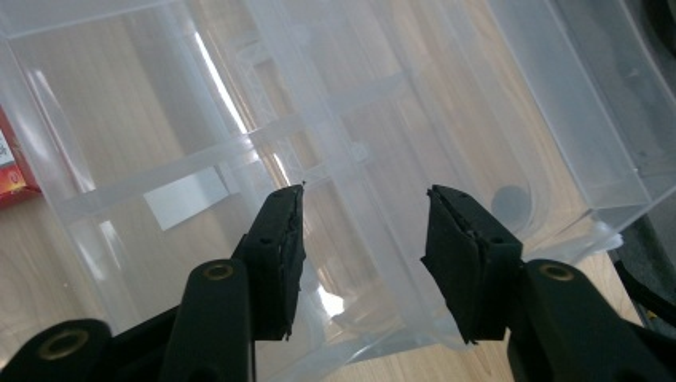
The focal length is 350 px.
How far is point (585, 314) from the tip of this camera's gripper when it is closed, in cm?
6.6

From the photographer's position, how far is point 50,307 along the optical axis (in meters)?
0.223

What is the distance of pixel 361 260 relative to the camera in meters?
0.285

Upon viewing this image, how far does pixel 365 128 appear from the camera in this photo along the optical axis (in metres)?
0.306

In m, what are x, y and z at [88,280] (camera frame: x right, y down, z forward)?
(-0.167, 0.061, 0.230)

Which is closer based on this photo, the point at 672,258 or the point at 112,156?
the point at 112,156

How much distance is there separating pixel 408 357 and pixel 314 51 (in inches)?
10.65

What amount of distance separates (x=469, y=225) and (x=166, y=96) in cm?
25.6

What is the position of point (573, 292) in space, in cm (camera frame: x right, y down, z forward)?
(4.3, 1.8, 6.2)

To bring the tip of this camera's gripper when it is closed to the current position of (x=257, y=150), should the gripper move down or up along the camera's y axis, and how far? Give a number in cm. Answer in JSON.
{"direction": "up", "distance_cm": 3.8}

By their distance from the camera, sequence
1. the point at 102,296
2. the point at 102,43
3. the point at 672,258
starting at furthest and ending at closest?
the point at 672,258
the point at 102,43
the point at 102,296

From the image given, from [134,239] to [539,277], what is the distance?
25.3 centimetres

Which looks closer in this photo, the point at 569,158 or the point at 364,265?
the point at 364,265

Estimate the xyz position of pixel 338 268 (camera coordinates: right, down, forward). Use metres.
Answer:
(0.001, 0.062, 0.279)

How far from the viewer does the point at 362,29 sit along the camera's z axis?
0.319 metres

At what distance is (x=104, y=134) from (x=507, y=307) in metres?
0.275

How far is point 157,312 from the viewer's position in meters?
0.238

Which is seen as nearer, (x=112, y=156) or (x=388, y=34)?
(x=112, y=156)

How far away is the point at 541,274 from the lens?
0.219ft

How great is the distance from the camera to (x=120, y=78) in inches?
10.04

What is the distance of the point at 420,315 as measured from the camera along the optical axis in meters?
0.291

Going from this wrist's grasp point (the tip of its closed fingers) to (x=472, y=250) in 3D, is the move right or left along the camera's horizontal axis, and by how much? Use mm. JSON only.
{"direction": "right", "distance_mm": 21}

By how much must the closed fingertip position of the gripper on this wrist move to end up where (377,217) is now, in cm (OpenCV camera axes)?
(2.5, 1.6, 18.4)

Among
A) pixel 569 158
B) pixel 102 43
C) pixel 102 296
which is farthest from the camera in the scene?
pixel 569 158

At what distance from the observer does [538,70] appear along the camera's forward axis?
380 millimetres

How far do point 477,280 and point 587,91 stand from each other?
43.7cm

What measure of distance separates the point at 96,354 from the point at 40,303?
0.234 m
